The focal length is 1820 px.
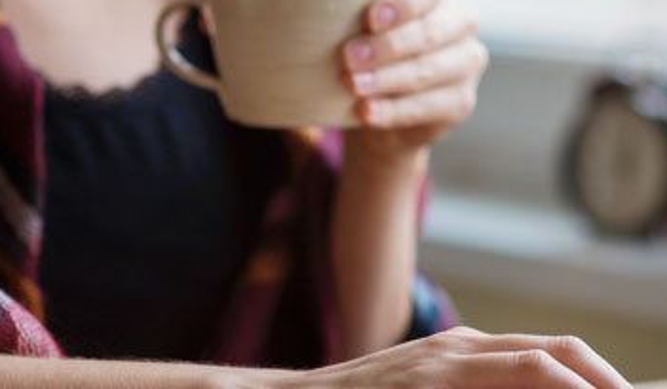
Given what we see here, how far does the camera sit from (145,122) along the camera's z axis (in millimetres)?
1408

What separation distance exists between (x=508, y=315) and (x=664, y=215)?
28 cm

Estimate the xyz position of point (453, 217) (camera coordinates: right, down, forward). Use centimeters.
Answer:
(16, 3, 248)

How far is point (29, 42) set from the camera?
1389 mm

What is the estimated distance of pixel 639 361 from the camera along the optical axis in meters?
2.11

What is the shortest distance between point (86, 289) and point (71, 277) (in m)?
0.01

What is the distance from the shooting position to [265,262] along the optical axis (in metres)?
1.42

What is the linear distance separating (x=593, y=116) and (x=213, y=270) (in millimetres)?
870

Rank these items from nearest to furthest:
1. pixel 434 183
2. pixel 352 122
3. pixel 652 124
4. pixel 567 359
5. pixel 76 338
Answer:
pixel 567 359 < pixel 352 122 < pixel 76 338 < pixel 652 124 < pixel 434 183

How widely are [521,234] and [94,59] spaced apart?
1.03m

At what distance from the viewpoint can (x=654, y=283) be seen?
2.03m

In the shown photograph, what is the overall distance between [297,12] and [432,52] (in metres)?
0.18

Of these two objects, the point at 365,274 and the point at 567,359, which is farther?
the point at 365,274

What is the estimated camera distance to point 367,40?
1036 millimetres

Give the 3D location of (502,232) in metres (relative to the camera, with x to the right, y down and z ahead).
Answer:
(0.22, 0.05, 2.36)

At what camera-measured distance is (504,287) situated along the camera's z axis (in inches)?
89.1

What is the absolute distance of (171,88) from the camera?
142cm

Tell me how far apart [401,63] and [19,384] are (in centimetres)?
35

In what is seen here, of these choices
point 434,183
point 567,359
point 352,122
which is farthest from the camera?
point 434,183

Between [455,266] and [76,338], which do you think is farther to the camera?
[455,266]

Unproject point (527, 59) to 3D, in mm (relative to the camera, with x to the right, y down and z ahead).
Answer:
(269, -187, 2527)

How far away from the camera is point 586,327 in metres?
2.18

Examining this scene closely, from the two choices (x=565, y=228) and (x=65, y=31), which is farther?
(x=565, y=228)
